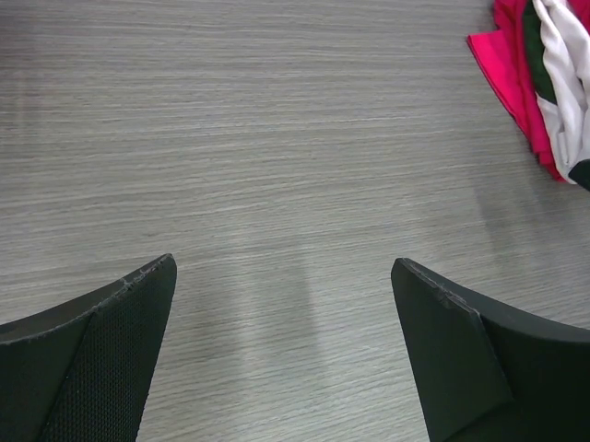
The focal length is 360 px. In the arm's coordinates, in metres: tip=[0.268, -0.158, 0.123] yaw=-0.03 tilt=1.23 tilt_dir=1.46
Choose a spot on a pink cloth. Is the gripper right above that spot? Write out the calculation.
Pink cloth: at (499, 50)
Spot straight below the gripper: (254, 301)
Gap right in the image ~ 0.242 m
Gap up in the image ~ 0.261 m
Image right, in the arm's axes = (cos(yaw), sin(yaw)) = (cos(-0.03), sin(-0.03)) = (1.000, -0.030)
Image up, in the arm's axes = (-sin(yaw), cos(yaw)) = (0.030, 1.000)
Move = gap right * image right + gap up * image up = 0.242 * (1.000, -0.030) + 0.261 * (0.030, 1.000) = (0.250, 0.254) m
Target = tip + move = (0.268, -0.158) + (0.250, 0.254) = (0.518, 0.096) m
Distance to move = sqrt(0.250**2 + 0.254**2) = 0.356 m
Lined up (within 0.02 m)? 0.356 >= 0.02, so no
